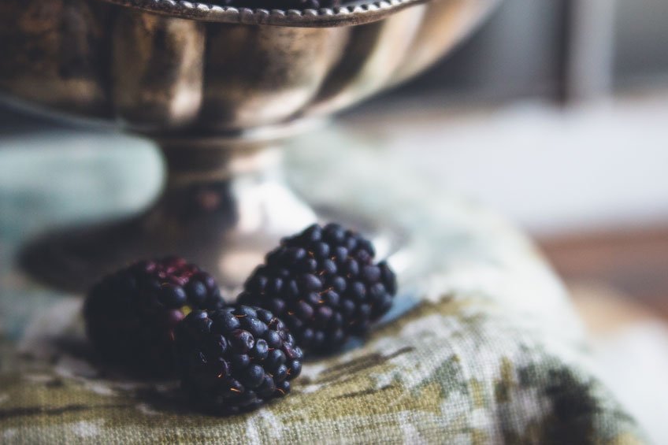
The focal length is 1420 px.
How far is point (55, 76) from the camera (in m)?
0.251
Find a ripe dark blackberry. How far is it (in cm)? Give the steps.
Pixel: (321, 286)
Opposite edges: (245, 283), (395, 287)
Span in pixels = sqrt((395 - 245)**2 + (287 - 283)**2) = 150 px
Real span ~ 2.6 cm
Depth = focal length * real span / span in pixels = 1420 * 2.6 / 150 = 24.6 cm
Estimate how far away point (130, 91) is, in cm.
25.0
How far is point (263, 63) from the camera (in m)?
0.246
